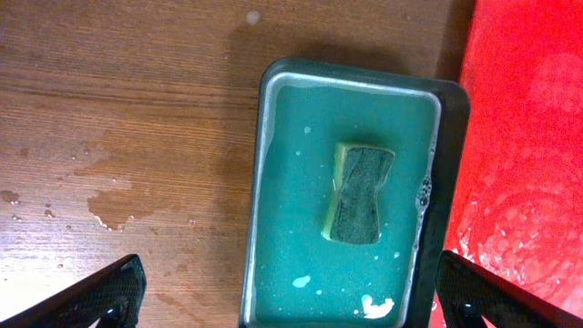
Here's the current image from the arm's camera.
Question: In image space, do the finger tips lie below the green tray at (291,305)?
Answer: Nope.

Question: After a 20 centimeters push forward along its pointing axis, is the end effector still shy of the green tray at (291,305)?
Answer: Nope.

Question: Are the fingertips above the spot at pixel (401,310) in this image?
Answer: Yep.

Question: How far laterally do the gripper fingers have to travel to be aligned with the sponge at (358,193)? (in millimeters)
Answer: 63 millimeters to the right.

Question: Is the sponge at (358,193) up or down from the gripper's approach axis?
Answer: Down.

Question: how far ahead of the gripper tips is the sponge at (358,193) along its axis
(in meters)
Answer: 0.170 meters.

